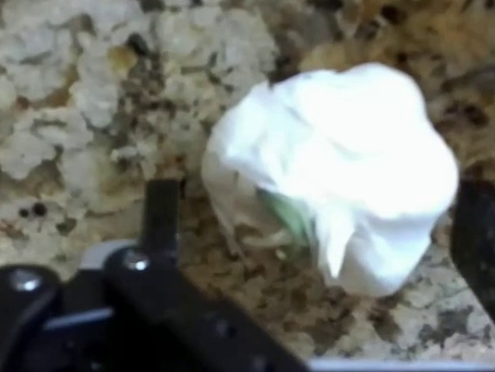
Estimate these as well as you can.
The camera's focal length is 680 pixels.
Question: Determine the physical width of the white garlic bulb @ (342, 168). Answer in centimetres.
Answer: 5.0

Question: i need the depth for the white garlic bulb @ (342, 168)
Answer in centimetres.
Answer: 12.7

